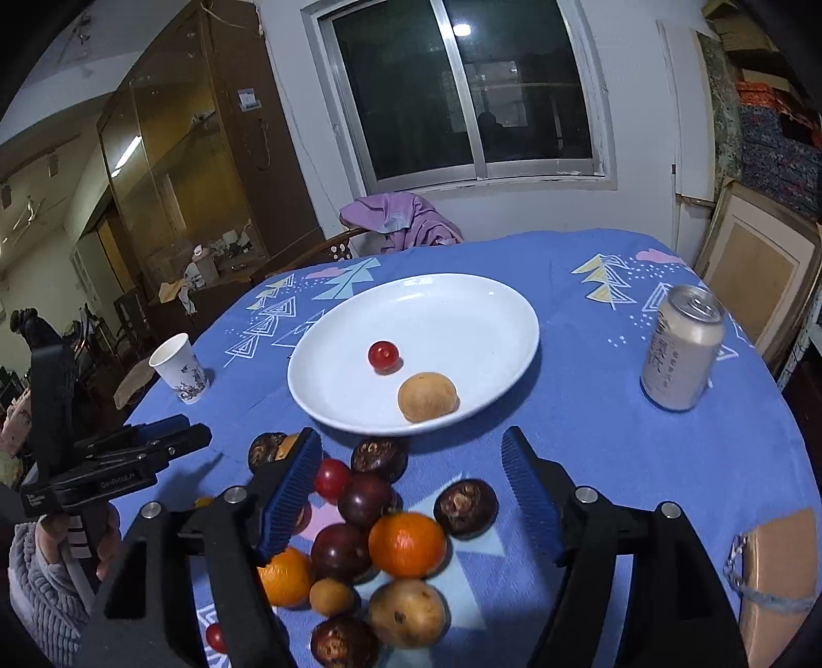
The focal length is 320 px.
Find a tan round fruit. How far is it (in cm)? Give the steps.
Location: (426, 395)
Edges: (398, 405), (454, 386)
Apparent size = √((454 − 398)² + (405 − 386)²) = 59 px
Physical size ≈ 4.6 cm
Depth = focal length × physical size / apparent size = 320 × 4.6 / 59 = 24.9 cm
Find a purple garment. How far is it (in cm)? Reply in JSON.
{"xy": [409, 221], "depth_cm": 103.8}
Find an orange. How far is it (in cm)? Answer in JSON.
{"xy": [406, 543], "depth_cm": 14.9}
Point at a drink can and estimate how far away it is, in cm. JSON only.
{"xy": [674, 349], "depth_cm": 17.3}
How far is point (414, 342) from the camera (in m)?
0.353
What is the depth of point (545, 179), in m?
1.119
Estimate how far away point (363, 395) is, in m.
0.299
